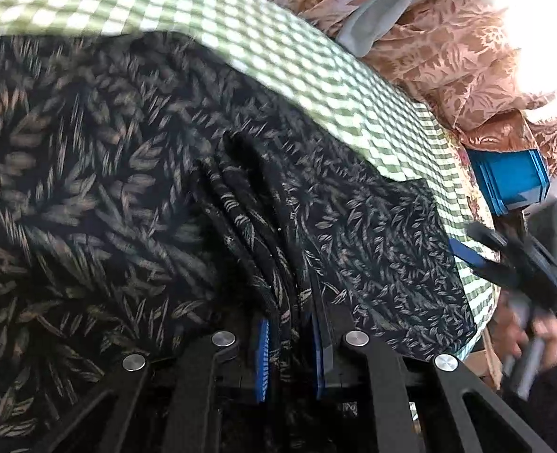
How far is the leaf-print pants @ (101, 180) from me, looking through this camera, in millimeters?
Depth: 107 millimeters.

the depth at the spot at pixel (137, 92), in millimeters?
I'd estimate 128 millimeters.

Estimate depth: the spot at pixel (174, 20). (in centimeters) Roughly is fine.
It's roughly 19 centimeters from the lens.

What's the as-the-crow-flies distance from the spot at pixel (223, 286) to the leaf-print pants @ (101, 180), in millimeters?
Estimated: 72 millimeters.

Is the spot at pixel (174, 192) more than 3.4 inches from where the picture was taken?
Yes.

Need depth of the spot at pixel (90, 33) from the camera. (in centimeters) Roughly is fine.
I'd say 13 centimeters.

